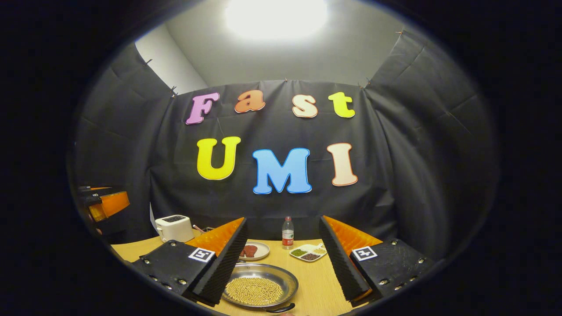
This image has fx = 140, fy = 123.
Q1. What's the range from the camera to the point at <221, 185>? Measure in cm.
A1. 81.0 centimeters

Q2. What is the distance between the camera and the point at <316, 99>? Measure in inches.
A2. 37.8 inches

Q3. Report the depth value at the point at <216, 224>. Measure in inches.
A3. 29.6 inches

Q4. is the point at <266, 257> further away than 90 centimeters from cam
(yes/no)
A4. no

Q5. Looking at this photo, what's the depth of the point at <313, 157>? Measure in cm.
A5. 84.3 centimeters

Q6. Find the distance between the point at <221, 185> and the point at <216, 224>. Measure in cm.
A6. 29.7 centimeters

